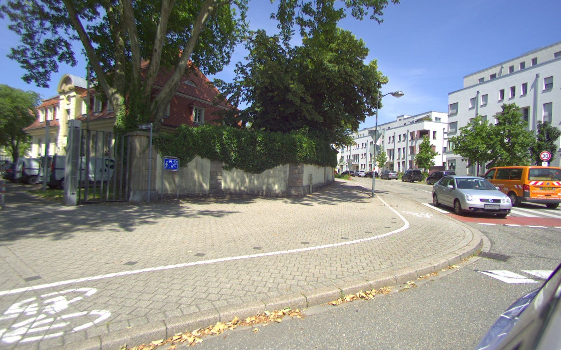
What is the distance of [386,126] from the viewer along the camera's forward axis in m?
73.0

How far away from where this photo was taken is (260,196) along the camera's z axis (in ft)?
48.0

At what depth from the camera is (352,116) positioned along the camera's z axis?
1809 cm

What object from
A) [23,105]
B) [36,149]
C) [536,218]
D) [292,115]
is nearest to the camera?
[536,218]

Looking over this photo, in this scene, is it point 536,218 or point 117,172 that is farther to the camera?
point 117,172

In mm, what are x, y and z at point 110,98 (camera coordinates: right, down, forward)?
(-8534, -3606, 14843)

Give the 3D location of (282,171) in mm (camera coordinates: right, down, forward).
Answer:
(317, -8, 14572)

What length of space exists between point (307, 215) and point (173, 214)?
13.8 feet

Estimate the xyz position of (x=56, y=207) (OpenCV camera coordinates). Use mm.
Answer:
(-7455, 1169, 9815)

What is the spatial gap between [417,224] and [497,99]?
135ft

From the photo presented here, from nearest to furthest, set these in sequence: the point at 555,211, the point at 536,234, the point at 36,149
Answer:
the point at 536,234, the point at 555,211, the point at 36,149

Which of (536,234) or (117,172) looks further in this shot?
(117,172)

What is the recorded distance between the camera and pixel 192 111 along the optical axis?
2725 cm

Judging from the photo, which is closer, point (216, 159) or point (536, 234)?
point (536, 234)

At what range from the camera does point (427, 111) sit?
59.6 metres

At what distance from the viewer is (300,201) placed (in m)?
12.7

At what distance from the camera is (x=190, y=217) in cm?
849

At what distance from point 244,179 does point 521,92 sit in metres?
39.3

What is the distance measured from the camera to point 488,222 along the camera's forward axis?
30.3 feet

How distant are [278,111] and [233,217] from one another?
1138 centimetres

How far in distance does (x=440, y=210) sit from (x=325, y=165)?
31.1 ft

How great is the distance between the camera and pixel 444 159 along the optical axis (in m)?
56.8

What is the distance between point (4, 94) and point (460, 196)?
62266 mm
